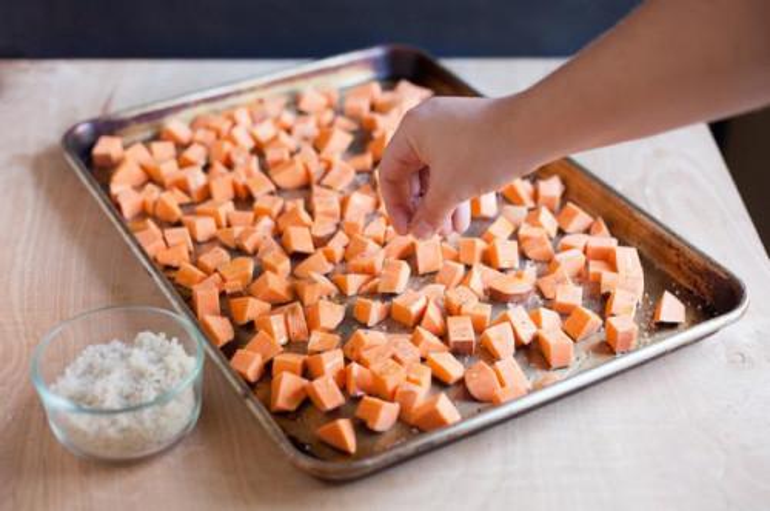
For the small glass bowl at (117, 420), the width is 109 millimeters.
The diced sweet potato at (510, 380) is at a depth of 1004 millimeters.
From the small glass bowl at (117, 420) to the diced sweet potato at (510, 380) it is 267 millimeters.
